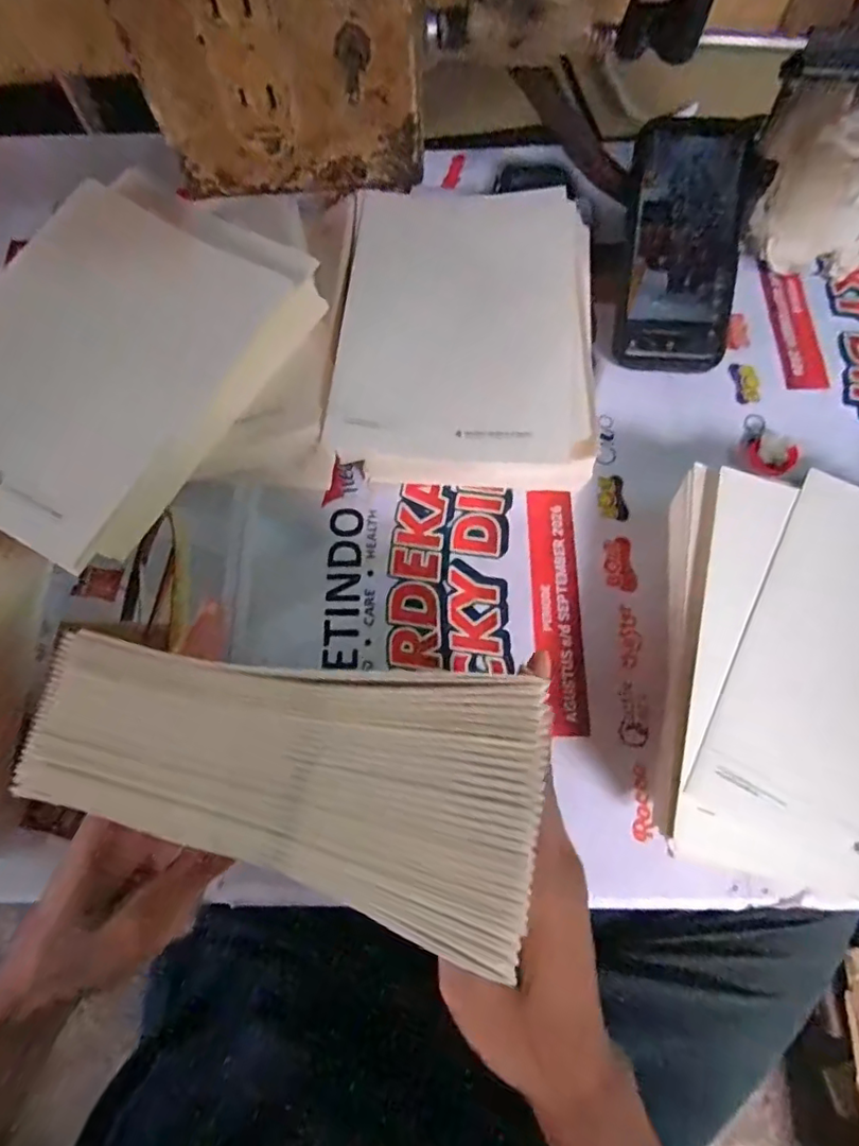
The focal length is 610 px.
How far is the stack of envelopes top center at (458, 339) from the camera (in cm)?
45.0
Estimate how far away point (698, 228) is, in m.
0.446
